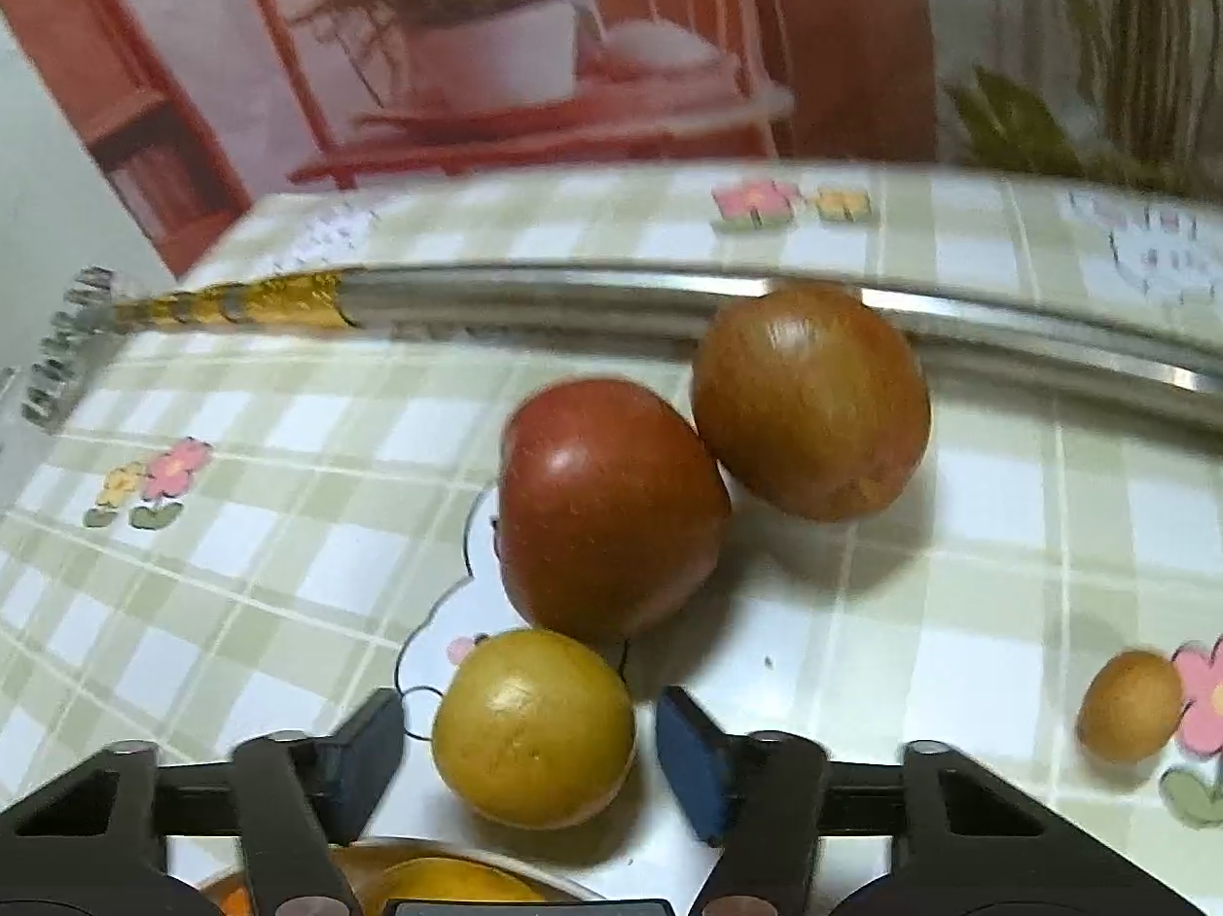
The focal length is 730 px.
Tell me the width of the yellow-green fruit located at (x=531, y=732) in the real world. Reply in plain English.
From the image, the width of the yellow-green fruit located at (x=531, y=732) is estimated at 0.043 m.

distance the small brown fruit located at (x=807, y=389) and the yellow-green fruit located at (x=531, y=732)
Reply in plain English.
Straight-line distance, the small brown fruit located at (x=807, y=389) to the yellow-green fruit located at (x=531, y=732): 0.099 m.

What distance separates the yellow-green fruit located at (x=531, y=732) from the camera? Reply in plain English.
The range from the camera to the yellow-green fruit located at (x=531, y=732) is 0.147 m.

